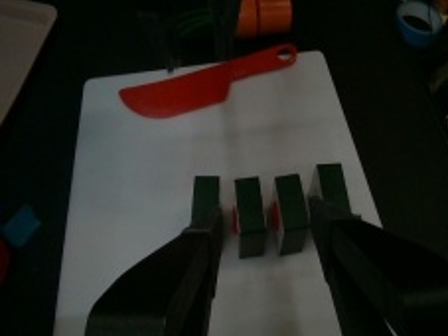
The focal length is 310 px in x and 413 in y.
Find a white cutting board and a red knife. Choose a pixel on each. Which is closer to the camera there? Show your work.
White cutting board: pixel (141, 170), depth ≈ 26.9 cm
Red knife: pixel (200, 91), depth ≈ 30.8 cm
Compare the depths: 26.9 < 30.8
Closer to the camera: white cutting board
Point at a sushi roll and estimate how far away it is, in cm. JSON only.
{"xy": [291, 208], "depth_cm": 21.8}
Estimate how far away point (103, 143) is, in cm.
28.0
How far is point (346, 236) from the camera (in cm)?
10.3
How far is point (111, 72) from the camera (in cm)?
32.0
